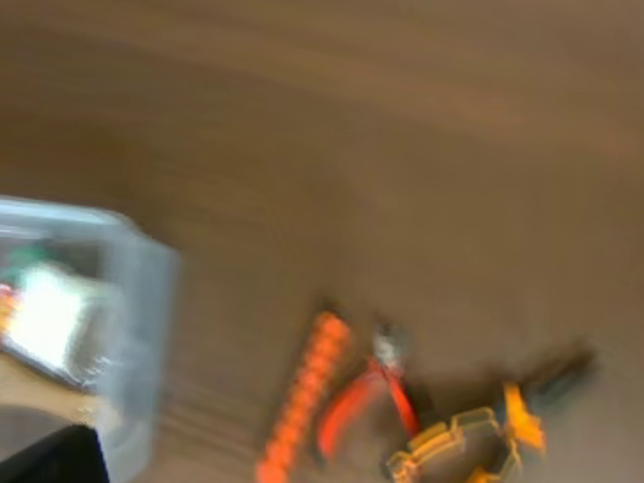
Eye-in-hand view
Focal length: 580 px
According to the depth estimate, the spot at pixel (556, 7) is 42 cm from the camera.
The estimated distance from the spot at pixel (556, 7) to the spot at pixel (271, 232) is 27 cm.
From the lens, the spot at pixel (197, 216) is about 44 cm away.
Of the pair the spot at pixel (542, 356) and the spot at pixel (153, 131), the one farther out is the spot at pixel (153, 131).
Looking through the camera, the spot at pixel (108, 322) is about 42 cm away.
